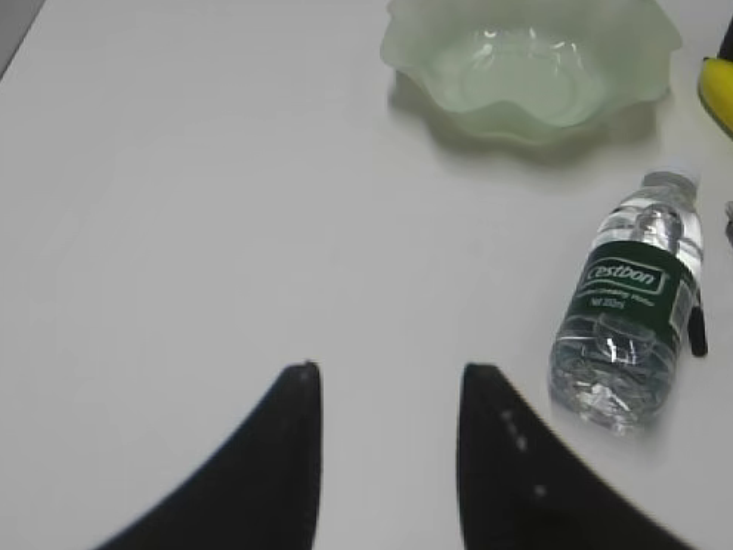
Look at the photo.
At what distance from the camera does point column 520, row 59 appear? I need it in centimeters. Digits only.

58.1

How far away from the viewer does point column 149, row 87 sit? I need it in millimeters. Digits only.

565

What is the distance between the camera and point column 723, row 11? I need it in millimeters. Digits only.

623

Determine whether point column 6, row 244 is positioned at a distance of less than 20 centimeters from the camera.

No.

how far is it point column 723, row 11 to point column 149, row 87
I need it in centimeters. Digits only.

49.3

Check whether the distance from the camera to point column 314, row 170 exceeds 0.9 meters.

No.

